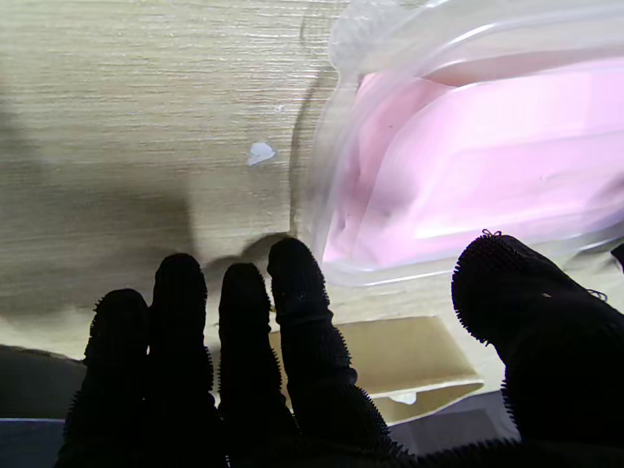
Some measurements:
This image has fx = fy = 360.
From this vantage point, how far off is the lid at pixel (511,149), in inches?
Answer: 5.2 inches or so.
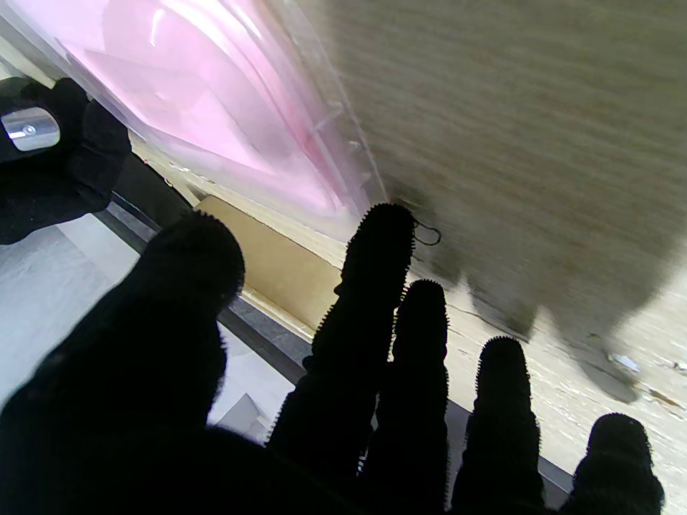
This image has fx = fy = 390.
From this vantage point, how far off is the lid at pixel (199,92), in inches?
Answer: 5.2 inches or so.
